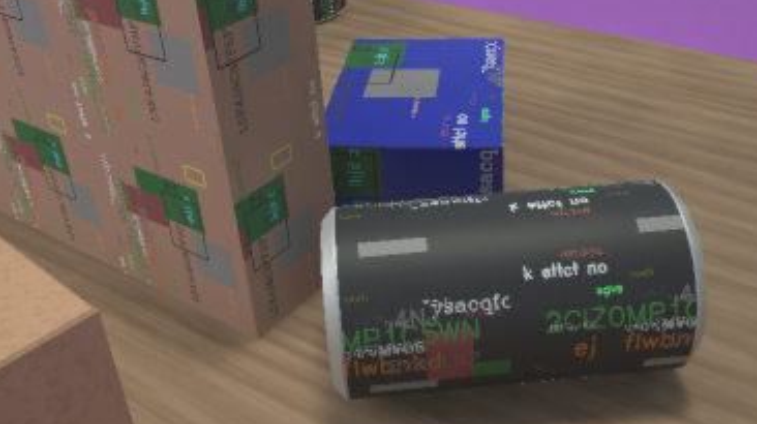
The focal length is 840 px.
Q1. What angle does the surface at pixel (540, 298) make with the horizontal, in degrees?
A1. 59

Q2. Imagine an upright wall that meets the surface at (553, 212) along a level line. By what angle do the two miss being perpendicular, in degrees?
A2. 6

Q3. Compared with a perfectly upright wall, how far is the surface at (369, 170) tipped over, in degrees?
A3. 0

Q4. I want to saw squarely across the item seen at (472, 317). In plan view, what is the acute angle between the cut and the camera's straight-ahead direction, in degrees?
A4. 3

